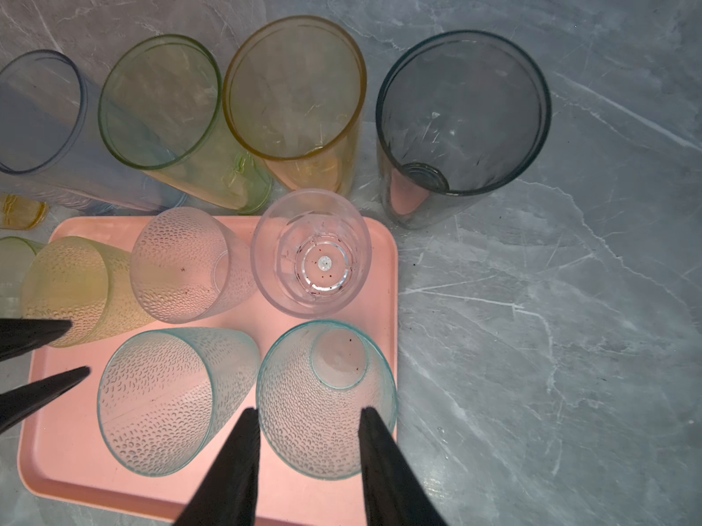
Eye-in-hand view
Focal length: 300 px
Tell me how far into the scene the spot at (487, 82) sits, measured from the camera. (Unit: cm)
Estimated at 17.7 cm.

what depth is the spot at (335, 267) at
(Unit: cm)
The spot at (335, 267) sits about 28.5 cm away.

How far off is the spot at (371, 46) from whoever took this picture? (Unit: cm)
Around 31.8 cm.

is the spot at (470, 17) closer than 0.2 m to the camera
Nope

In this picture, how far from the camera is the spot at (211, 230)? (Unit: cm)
The camera is 19.4 cm from the spot at (211, 230).

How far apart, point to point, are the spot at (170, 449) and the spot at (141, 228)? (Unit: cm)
Close to 22.8 cm.

